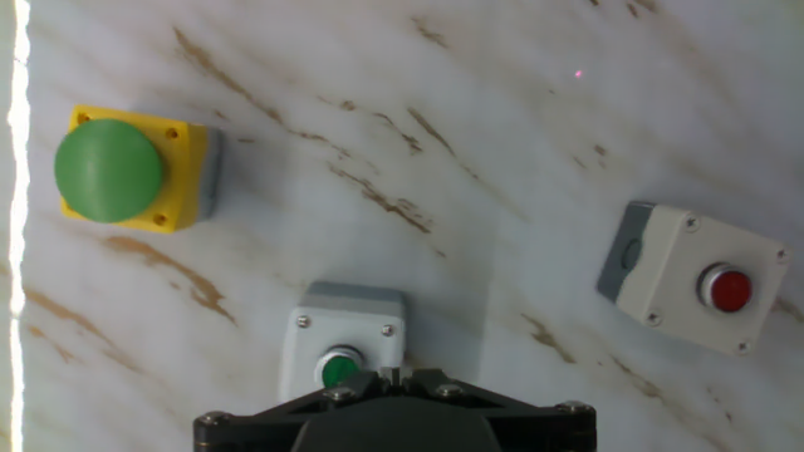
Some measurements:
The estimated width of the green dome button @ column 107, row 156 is 58 millimeters.
